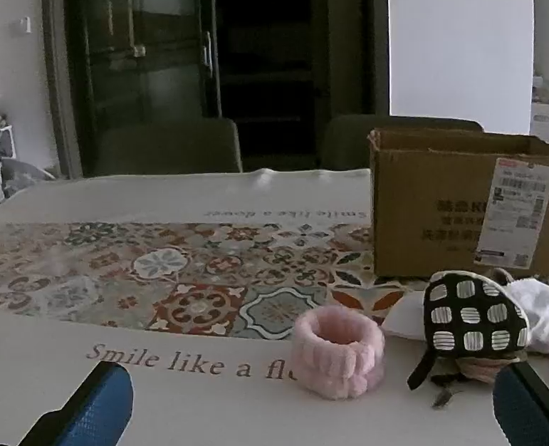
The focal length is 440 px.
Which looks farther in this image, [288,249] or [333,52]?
[333,52]

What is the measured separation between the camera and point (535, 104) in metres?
3.233

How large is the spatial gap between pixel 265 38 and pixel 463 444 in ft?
5.900

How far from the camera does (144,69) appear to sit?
6.181 ft

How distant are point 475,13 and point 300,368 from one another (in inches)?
63.72

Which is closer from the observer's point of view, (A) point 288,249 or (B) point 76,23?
(A) point 288,249

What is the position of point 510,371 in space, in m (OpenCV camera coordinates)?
(0.059, 0.037, 0.094)

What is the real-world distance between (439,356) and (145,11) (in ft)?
6.398

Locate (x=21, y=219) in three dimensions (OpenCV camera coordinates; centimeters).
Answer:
(-53.1, -1.2, 81.0)

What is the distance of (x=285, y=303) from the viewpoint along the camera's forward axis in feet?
1.542

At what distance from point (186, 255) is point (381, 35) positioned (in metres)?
1.316

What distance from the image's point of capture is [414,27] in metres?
1.500

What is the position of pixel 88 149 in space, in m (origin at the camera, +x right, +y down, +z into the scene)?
(-0.941, -0.374, 2.053)

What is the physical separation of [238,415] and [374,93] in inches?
60.42

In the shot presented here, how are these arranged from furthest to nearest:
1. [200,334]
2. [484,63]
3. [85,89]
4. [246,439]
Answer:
[85,89]
[484,63]
[200,334]
[246,439]

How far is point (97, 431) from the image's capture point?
87mm

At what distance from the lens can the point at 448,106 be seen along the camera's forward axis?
5.216ft

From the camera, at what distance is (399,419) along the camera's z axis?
0.981 ft

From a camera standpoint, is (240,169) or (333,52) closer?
(240,169)

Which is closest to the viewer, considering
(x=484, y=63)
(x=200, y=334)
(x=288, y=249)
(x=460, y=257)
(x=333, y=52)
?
(x=200, y=334)

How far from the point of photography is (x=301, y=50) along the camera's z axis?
178.1 centimetres

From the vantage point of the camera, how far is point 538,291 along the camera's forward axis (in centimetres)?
36.0

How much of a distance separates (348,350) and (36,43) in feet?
7.087
